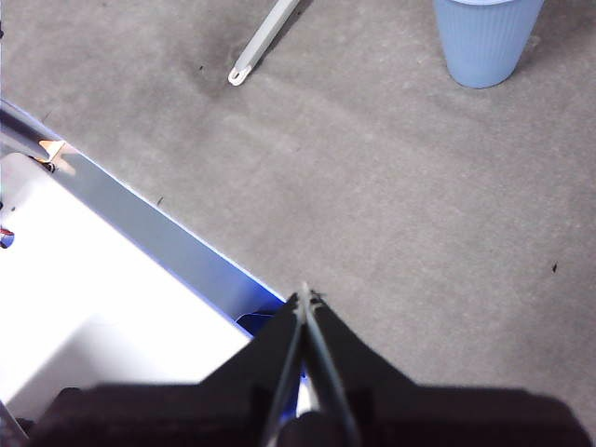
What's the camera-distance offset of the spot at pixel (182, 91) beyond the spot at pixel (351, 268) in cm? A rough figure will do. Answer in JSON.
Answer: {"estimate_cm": 12}
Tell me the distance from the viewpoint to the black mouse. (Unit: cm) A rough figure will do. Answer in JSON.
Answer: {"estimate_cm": null}
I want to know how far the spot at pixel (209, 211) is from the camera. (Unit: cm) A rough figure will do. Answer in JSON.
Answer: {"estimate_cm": 40}
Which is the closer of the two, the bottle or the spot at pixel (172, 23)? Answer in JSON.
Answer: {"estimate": null}
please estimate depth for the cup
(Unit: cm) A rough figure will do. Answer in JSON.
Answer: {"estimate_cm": 28}
